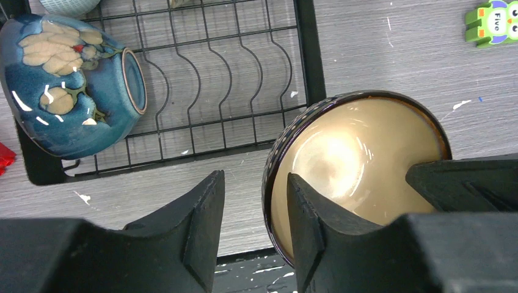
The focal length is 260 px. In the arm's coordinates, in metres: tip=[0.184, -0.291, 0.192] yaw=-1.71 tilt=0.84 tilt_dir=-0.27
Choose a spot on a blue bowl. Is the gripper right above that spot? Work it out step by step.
Blue bowl: at (74, 86)
Where the gripper would land: (254, 179)
Gap right in the image ≈ -0.121 m
Gap up in the image ≈ 0.060 m
Image right, in the arm's axes = (cos(yaw), sin(yaw)) = (cos(-1.71), sin(-1.71)) = (-0.139, -0.990)
Image up, in the arm's axes = (-sin(yaw), cos(yaw)) = (0.990, -0.139)
Move = gap right × image right + gap up × image up = -0.121 × (-0.139, -0.990) + 0.060 × (0.990, -0.139) = (0.076, 0.111) m
New position = tip + move = (0.184, -0.291) + (0.076, 0.111) = (0.260, -0.180) m
Distance to move = √(0.076² + 0.111²) = 0.135 m
Lined up (within 0.02 m)? 0.135 ≥ 0.02, so no
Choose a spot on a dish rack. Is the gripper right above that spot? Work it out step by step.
Dish rack: at (227, 53)
Where the gripper would land: (254, 179)
Gap right in the image ≈ -0.009 m
Gap up in the image ≈ 0.124 m
Image right, in the arm's axes = (cos(yaw), sin(yaw)) = (cos(-1.71), sin(-1.71)) = (-0.139, -0.990)
Image up, in the arm's axes = (-sin(yaw), cos(yaw)) = (0.990, -0.139)
Move = gap right × image right + gap up × image up = -0.009 × (-0.139, -0.990) + 0.124 × (0.990, -0.139) = (0.124, -0.008) m
New position = tip + move = (0.184, -0.291) + (0.124, -0.008) = (0.308, -0.299) m
Distance to move = √(0.124² + (-0.008)²) = 0.124 m
Lined up (within 0.02 m)? 0.124 ≥ 0.02, so no
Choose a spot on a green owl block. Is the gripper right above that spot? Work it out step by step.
Green owl block: at (492, 21)
Where the gripper would land: (254, 179)
Gap right in the image ≈ 0.319 m
Gap up in the image ≈ 0.171 m
Image right, in the arm's axes = (cos(yaw), sin(yaw)) = (cos(-1.71), sin(-1.71)) = (-0.139, -0.990)
Image up, in the arm's axes = (-sin(yaw), cos(yaw)) = (0.990, -0.139)
Move = gap right × image right + gap up × image up = 0.319 × (-0.139, -0.990) + 0.171 × (0.990, -0.139) = (0.125, -0.340) m
New position = tip + move = (0.184, -0.291) + (0.125, -0.340) = (0.309, -0.631) m
Distance to move = √(0.125² + (-0.340)²) = 0.362 m
Lined up (within 0.02 m)? 0.362 ≥ 0.02, so no
